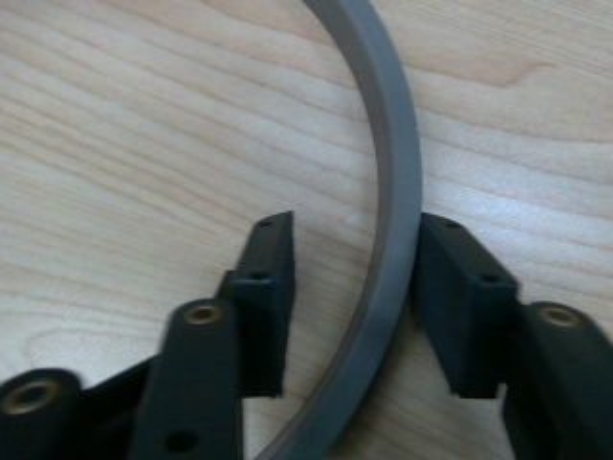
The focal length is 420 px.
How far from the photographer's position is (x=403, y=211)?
0.090 meters

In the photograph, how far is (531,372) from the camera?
61 mm

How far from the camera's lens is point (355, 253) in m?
0.114

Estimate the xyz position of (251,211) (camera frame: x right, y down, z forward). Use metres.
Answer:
(-0.015, -0.005, 0.117)

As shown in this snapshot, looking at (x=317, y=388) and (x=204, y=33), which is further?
(x=204, y=33)

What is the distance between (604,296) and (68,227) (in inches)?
5.84

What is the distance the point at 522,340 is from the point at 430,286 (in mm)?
22

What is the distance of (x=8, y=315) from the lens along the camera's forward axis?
0.112m

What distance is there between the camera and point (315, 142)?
122 mm

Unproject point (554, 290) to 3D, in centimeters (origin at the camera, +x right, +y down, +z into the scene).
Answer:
(6.7, 1.6, 11.0)

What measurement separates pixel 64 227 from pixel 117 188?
18 millimetres

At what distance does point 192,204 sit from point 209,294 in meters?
0.026

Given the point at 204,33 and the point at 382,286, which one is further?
the point at 204,33

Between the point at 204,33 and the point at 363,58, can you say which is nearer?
the point at 363,58

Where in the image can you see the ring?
(397, 192)

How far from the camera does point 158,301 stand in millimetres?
112

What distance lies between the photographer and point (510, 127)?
12.2cm

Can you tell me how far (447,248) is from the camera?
78 millimetres
